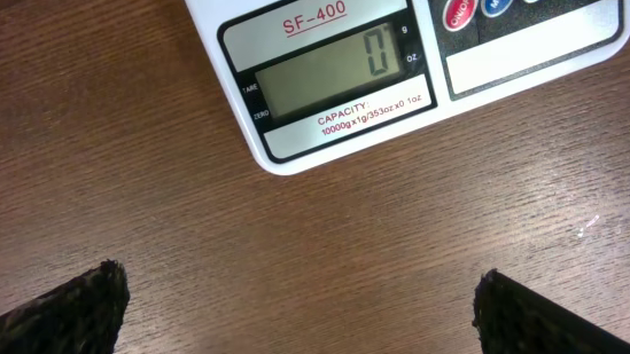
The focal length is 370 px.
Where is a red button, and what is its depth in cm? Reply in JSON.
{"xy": [461, 4], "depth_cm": 13.3}
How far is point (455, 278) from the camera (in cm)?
18.0
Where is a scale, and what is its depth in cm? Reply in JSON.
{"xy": [367, 41], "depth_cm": 13.6}
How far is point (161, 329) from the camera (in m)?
0.183
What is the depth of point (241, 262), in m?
0.176
